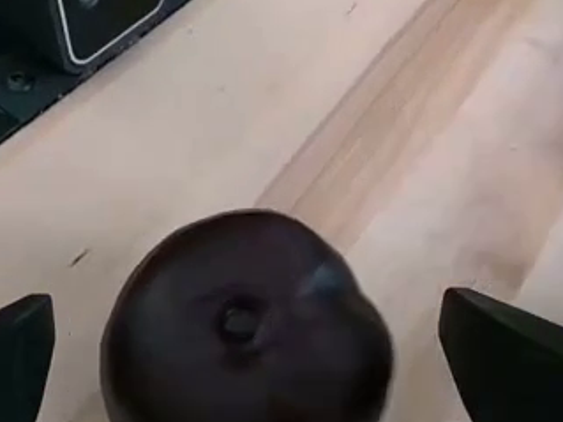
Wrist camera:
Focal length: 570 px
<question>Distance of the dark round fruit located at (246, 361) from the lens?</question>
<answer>It's roughly 0.094 meters from the lens.</answer>
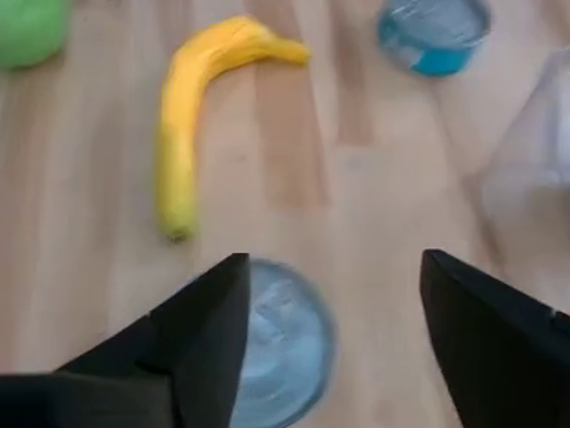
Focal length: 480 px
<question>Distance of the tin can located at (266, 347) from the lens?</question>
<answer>It's roughly 0.239 meters from the lens.</answer>
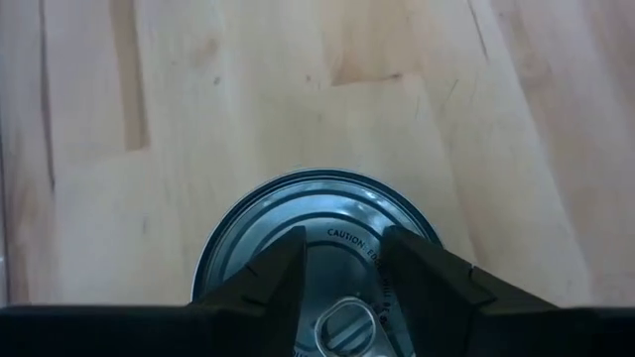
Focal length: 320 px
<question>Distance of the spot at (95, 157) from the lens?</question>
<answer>It's roughly 0.142 meters from the lens.</answer>
